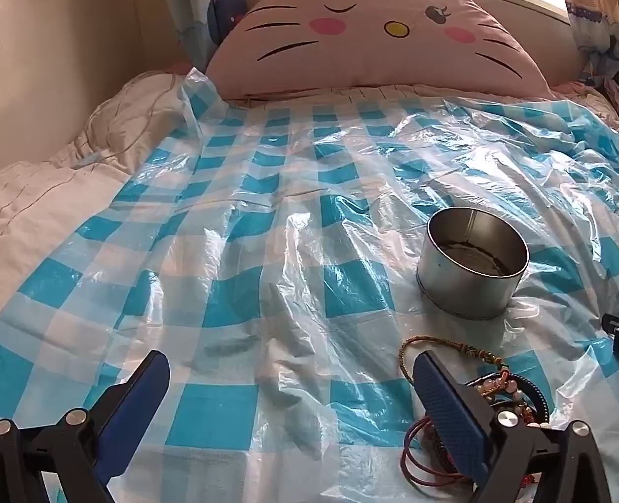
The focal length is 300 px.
Q1. Checking: how far is the spot at 415,51 from my camera right now?
A1. About 59.0 cm.

Q2. Depth estimate for the spot at 359,341, please.
A2. I'd say 17.6 cm.

Q3. quick q: the spot at 136,245 farther from cam than the spot at 457,443? Answer yes or no.
A3. Yes

